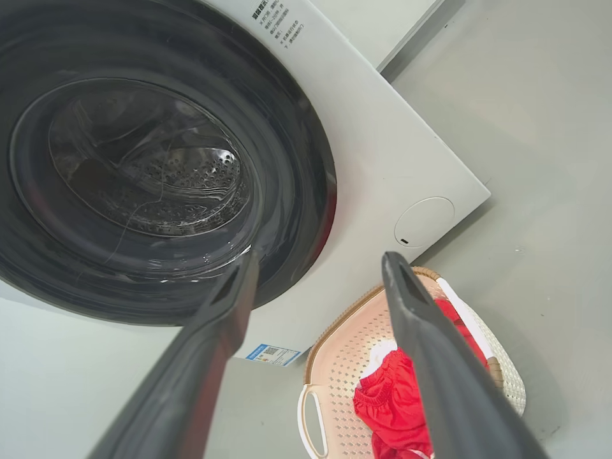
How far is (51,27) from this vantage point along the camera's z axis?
290 mm

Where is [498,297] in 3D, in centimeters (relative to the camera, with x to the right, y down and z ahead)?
(30.0, 10.5, 45.4)

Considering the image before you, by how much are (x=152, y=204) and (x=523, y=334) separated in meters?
0.573

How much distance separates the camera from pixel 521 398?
329mm

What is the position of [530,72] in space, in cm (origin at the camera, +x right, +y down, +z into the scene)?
(45.4, -32.1, 61.0)

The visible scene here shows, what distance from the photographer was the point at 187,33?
30.3cm

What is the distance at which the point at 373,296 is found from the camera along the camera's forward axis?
1.531 feet

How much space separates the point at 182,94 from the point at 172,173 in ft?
0.471

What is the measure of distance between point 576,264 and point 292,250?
0.397 metres

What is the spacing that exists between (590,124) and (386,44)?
0.631 metres

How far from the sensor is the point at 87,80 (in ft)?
1.080

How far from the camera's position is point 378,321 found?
500 mm

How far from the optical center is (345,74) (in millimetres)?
356

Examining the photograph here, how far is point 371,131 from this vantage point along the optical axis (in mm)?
398

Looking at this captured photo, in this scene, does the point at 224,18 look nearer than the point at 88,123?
Yes

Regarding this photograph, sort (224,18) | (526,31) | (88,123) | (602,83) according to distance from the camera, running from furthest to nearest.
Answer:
(526,31), (602,83), (88,123), (224,18)

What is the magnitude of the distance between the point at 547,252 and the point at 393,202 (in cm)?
23.9

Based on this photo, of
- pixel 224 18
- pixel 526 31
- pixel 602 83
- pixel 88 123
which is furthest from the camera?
pixel 526 31

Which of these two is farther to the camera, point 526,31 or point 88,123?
point 526,31

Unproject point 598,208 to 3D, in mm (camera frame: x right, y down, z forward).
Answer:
(410, -32, 397)

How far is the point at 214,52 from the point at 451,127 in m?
0.601

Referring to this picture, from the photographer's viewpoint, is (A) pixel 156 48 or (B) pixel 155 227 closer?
(A) pixel 156 48

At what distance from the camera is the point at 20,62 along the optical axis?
302mm
